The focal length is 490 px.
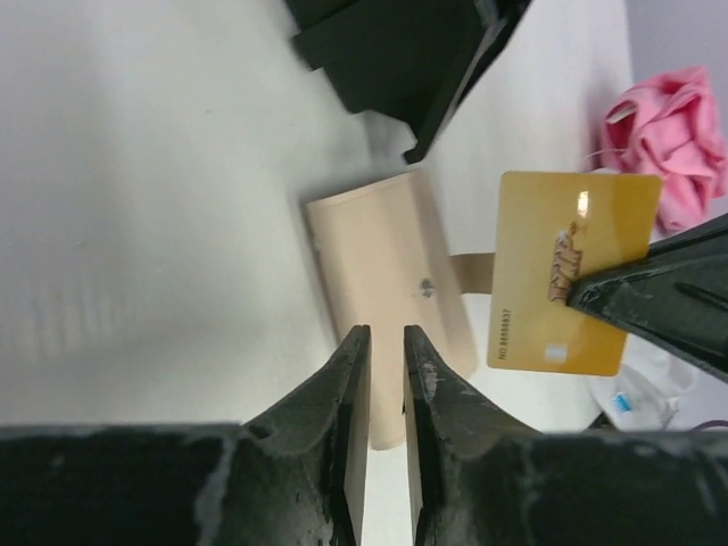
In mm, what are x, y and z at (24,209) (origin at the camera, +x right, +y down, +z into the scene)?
(-84, -16, 126)

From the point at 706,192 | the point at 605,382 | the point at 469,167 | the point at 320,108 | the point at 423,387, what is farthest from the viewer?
the point at 706,192

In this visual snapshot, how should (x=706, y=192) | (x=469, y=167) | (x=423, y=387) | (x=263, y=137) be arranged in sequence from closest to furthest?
(x=423, y=387) < (x=263, y=137) < (x=469, y=167) < (x=706, y=192)

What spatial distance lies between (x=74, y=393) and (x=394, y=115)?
0.144 meters

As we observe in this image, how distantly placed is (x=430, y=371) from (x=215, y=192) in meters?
0.100

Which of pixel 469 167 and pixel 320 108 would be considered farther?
pixel 469 167

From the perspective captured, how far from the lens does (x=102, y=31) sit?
142mm

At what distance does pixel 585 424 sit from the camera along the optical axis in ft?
1.331

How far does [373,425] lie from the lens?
19.6 centimetres

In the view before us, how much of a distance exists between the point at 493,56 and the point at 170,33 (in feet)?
0.494

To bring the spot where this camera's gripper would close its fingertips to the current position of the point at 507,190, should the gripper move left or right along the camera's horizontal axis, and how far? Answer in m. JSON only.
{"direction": "right", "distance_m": 0.043}

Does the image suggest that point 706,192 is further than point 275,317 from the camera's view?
Yes

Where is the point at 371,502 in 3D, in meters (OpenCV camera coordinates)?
(0.003, 0.099, 0.210)

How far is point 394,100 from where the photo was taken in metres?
0.191

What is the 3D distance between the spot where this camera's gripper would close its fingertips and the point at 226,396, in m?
0.058

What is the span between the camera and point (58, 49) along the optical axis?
0.133m

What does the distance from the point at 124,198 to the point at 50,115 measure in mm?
27

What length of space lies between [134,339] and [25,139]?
0.058 meters

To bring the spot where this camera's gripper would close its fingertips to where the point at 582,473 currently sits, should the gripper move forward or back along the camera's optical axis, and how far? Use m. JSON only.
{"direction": "back", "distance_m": 0.119}

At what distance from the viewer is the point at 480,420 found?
7.7 cm

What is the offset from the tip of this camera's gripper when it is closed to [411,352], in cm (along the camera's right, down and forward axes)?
(0.4, 0.0, -3.2)

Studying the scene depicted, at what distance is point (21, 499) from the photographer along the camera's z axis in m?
0.031

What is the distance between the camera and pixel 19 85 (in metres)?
0.127

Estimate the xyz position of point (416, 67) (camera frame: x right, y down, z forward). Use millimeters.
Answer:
(19, -73, 173)

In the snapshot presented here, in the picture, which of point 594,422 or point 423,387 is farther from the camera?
point 594,422

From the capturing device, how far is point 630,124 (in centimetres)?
42.2

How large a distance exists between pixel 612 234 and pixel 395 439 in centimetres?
11.6
